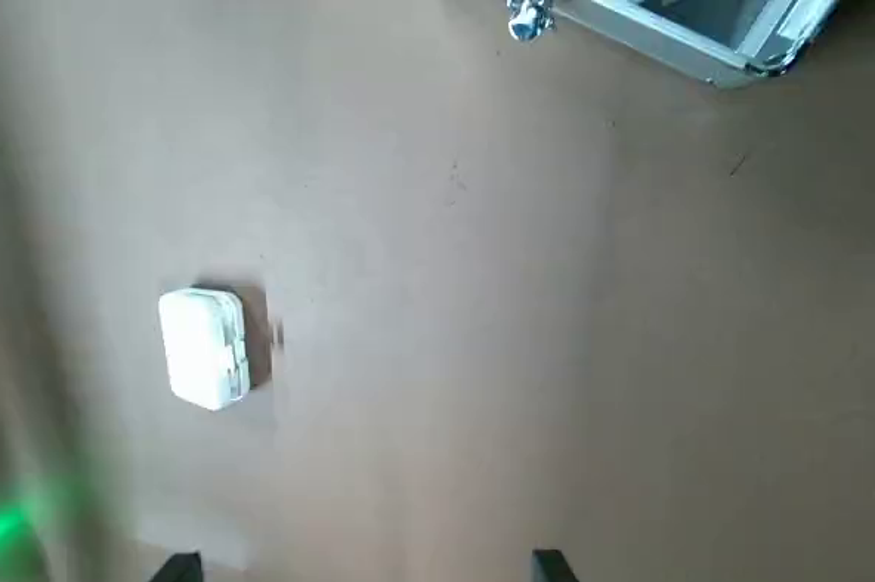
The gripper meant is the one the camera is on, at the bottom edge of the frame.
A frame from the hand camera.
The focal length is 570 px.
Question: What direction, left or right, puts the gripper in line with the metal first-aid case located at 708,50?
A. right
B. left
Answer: A. right

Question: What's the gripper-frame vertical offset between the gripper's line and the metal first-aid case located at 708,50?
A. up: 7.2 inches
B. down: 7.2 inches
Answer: A. up: 7.2 inches

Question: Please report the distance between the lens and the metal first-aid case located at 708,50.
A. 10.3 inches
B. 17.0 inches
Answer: A. 10.3 inches

